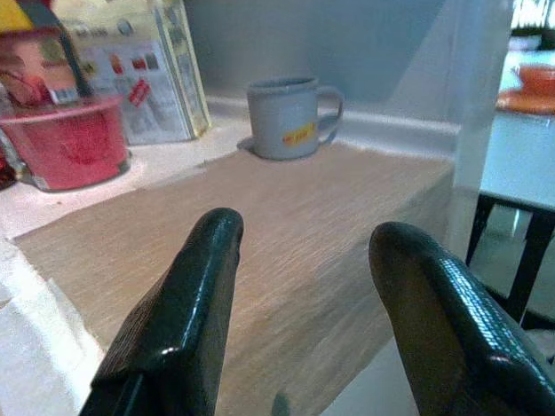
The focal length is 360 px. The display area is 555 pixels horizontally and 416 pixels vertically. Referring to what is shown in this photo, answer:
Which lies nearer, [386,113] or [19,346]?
[19,346]

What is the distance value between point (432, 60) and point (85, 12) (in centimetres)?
42.7

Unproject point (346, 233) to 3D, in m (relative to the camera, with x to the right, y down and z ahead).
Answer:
(0.052, 0.019, 0.270)

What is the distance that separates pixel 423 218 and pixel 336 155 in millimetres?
124

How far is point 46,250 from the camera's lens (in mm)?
288

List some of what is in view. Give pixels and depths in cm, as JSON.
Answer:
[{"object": "printed carton", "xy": [136, 66], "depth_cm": 47.0}, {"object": "red tub", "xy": [70, 145], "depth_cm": 37.8}, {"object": "grey mug", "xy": [293, 116], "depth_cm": 39.2}]

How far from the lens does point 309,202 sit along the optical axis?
1.044ft

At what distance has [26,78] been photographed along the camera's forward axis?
1.267ft

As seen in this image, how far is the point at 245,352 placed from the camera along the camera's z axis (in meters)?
0.200

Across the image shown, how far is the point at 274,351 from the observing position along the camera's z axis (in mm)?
220

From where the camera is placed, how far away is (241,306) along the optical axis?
0.210 meters

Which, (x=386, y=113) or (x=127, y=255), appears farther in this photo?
(x=386, y=113)

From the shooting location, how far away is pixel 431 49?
0.354 m

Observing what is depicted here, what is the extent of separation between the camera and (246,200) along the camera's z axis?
334 mm

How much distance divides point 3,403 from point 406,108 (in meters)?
0.405

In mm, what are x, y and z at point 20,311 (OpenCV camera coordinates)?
(-159, 65, 225)

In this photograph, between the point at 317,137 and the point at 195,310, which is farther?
the point at 317,137

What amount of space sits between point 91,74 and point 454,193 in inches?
19.13
